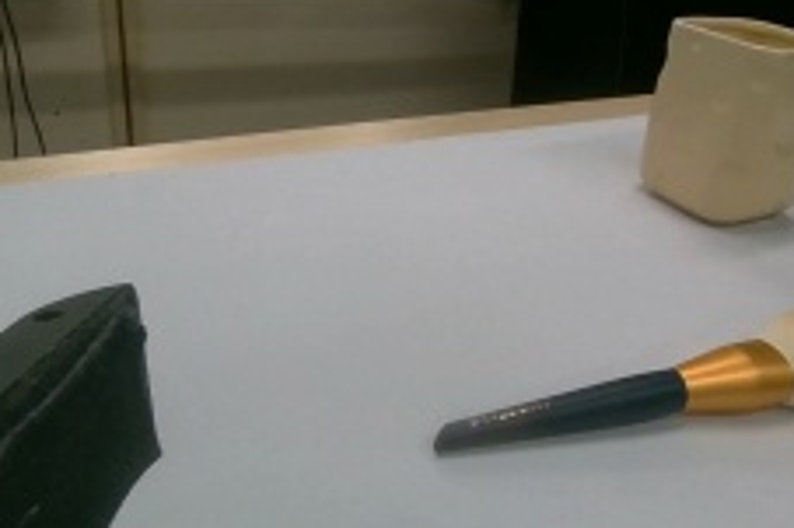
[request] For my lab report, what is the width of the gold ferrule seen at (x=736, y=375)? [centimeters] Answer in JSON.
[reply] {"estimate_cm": 2.4}
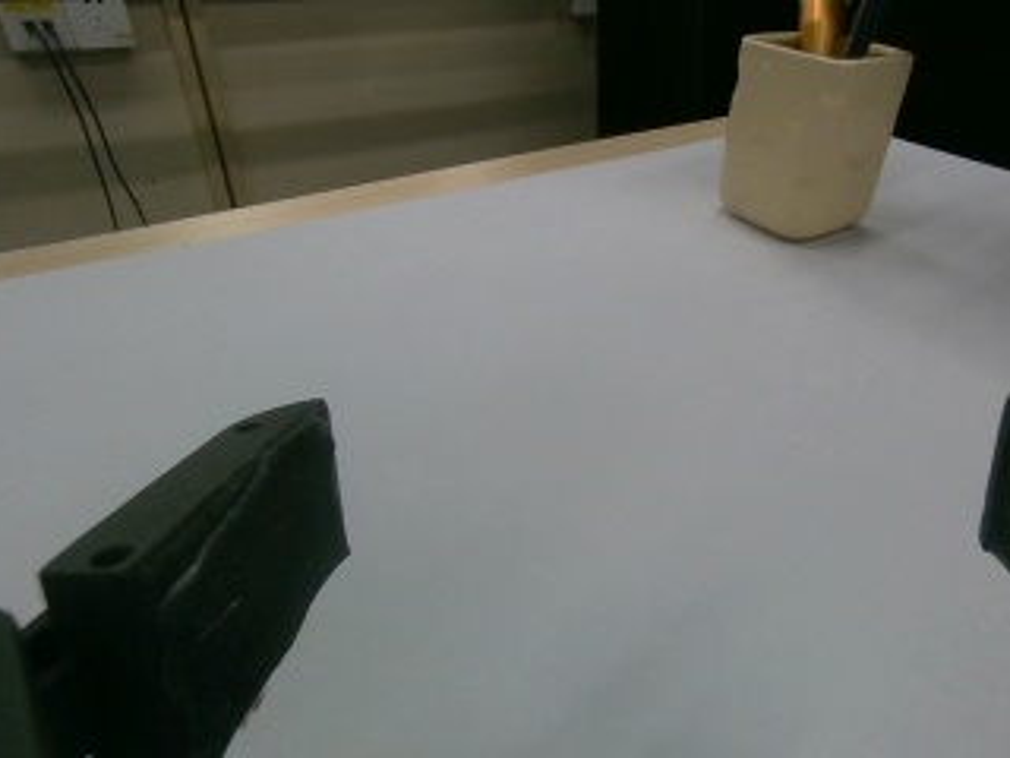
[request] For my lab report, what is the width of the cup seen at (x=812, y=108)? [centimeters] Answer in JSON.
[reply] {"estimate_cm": 9.8}
